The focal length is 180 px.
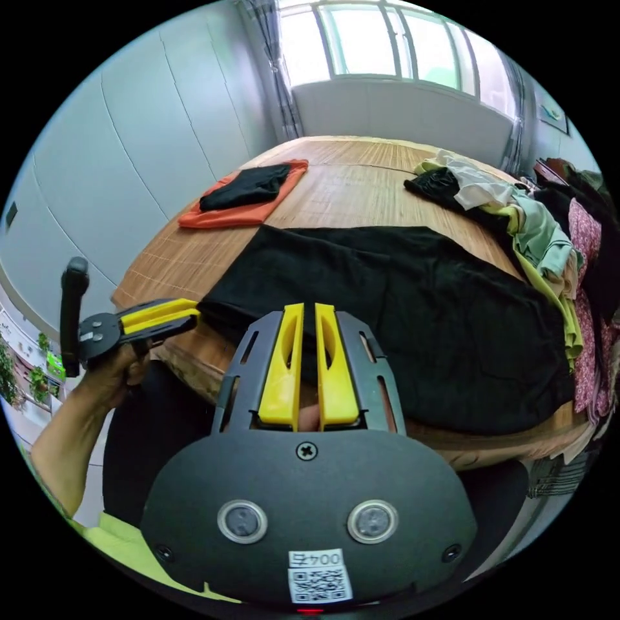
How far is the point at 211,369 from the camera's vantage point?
0.230m

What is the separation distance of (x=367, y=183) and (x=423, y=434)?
0.613m

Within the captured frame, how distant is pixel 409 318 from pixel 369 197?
1.203 feet

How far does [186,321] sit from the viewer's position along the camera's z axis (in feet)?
0.667

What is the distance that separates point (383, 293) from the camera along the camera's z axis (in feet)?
0.786

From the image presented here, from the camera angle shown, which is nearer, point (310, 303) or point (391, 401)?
point (391, 401)

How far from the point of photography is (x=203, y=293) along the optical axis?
308 mm

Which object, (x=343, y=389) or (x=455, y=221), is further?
(x=455, y=221)

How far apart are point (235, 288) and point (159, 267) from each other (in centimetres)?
32.9

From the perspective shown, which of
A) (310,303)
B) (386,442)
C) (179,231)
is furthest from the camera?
(179,231)

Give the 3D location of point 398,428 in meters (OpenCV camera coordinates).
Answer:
(0.033, 0.042, 0.054)

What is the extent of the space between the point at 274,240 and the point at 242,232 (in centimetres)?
12.7

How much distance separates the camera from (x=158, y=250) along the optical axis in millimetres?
440

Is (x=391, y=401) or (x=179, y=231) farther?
(x=179, y=231)

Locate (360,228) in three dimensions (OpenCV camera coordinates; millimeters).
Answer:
(99, -162, 312)

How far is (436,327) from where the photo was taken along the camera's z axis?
0.202m

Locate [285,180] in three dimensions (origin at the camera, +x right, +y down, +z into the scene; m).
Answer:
(-0.078, -0.441, 0.499)

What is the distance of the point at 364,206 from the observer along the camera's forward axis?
1.246 ft

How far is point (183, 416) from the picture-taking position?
24.8cm

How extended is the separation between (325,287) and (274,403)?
0.692 feet

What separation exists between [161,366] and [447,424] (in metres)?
0.474

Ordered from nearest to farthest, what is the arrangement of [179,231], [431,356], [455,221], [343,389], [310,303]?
[343,389] → [431,356] → [310,303] → [455,221] → [179,231]

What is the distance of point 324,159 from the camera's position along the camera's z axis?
24.66 inches
